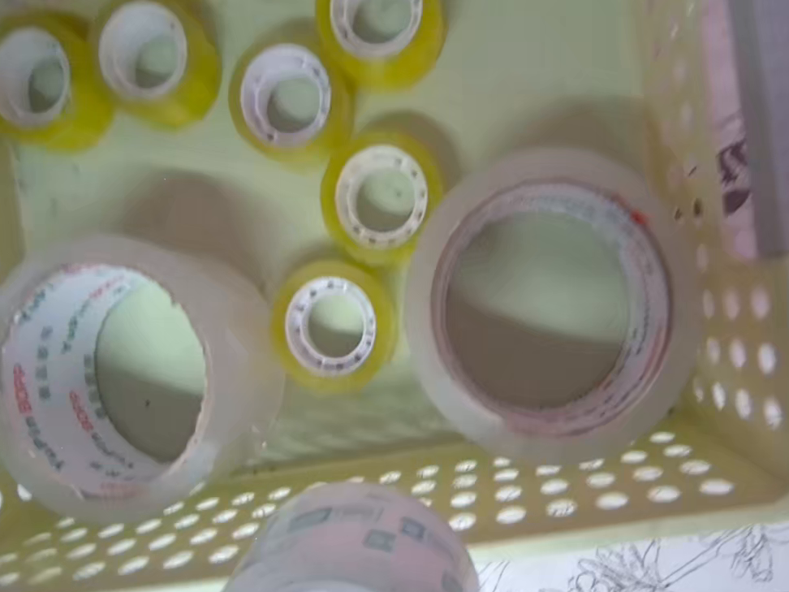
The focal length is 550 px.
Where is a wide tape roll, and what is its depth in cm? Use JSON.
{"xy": [58, 440], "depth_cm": 20.7}
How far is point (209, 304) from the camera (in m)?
0.198
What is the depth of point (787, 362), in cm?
14.8
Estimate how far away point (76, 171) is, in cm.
23.9
